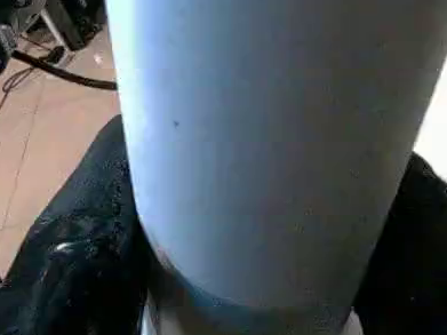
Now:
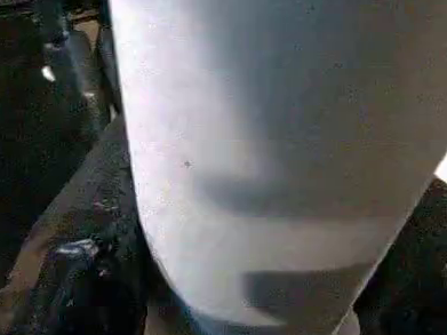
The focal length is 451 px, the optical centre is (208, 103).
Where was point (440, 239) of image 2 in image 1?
on the gripper
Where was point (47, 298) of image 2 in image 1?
on the gripper
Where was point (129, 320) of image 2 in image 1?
on the gripper
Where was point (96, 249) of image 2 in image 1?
on the gripper
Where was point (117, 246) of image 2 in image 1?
on the gripper
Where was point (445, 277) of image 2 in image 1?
on the gripper
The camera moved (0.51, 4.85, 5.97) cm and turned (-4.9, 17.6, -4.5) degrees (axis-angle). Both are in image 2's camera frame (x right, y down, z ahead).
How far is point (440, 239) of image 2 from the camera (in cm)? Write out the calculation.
Same point in image 1: it moves with the camera, so can't triangulate
Depth ≈ 7.3 cm
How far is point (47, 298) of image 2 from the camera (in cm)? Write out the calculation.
Same point in image 1: it moves with the camera, so can't triangulate
Depth ≈ 6.0 cm
